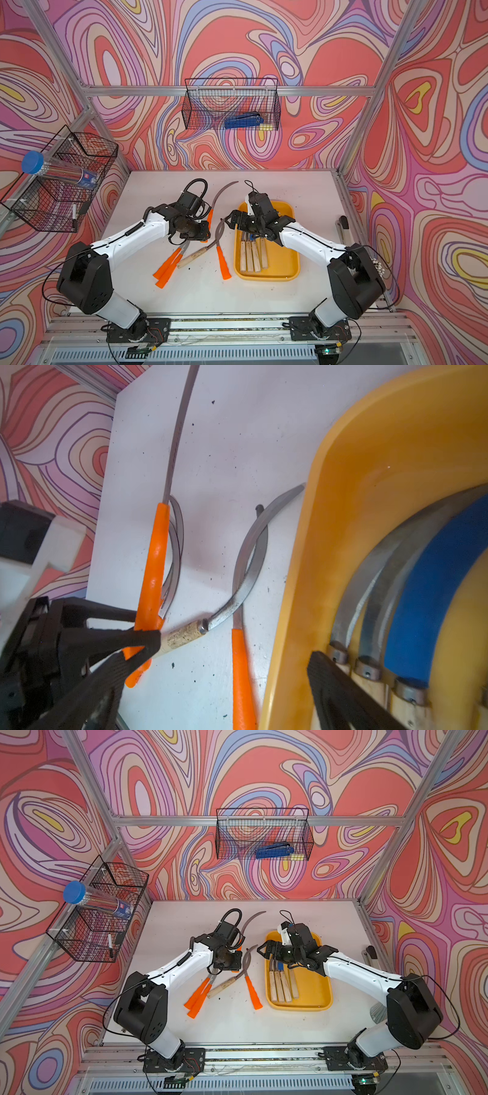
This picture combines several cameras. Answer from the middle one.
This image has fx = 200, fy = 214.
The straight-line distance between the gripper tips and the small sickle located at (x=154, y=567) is 12.2 centimetres.
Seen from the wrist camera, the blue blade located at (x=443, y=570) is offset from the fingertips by 15.4 centimetres to the right.
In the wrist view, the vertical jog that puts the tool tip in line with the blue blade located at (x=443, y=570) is 1.1 centimetres up.
